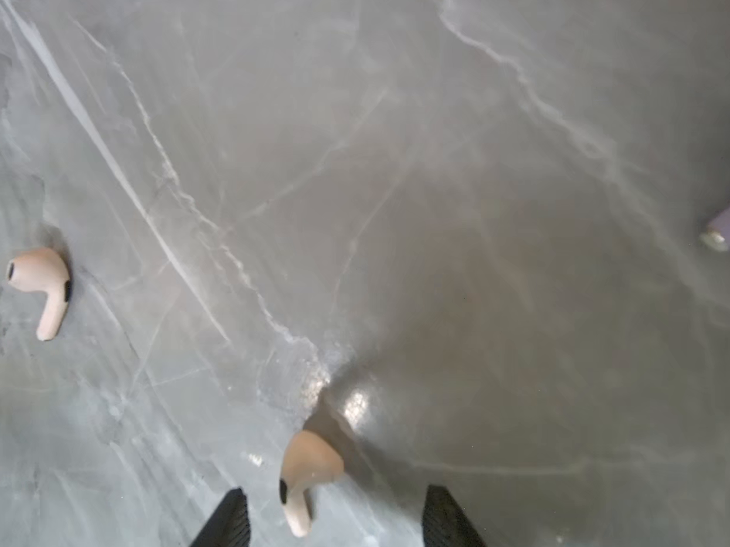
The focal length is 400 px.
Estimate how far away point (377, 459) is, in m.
0.112
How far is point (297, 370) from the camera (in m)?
0.117
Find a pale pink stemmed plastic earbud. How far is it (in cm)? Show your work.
Position in the image: (35, 272)
Endpoints: (26, 252), (61, 321)
Apparent span = √((61 − 26)² + (321 − 252)²) = 77 px
Physical span ≈ 2.6 cm
Depth = focal length × physical span / apparent span = 400 × 2.6 / 77 = 13.5 cm
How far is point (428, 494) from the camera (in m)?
0.095
